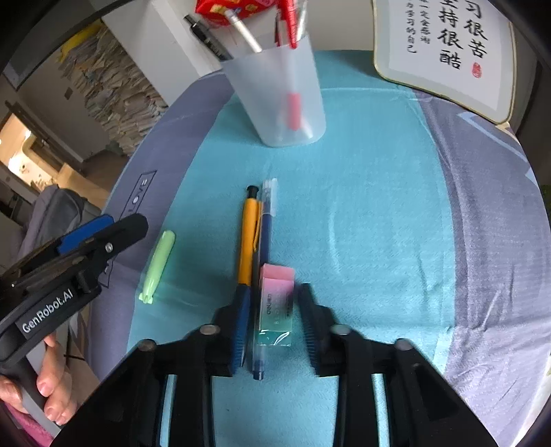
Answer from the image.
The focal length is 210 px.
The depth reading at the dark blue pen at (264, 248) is 14.4 centimetres.
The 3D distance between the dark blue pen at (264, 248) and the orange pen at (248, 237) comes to 1.4 centimetres.
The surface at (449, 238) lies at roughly 10.8 centimetres from the camera.
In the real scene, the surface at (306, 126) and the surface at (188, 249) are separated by 14.5 centimetres, point to point.
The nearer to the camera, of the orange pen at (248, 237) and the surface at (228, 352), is the surface at (228, 352).
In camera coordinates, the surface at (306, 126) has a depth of 16.1 centimetres.
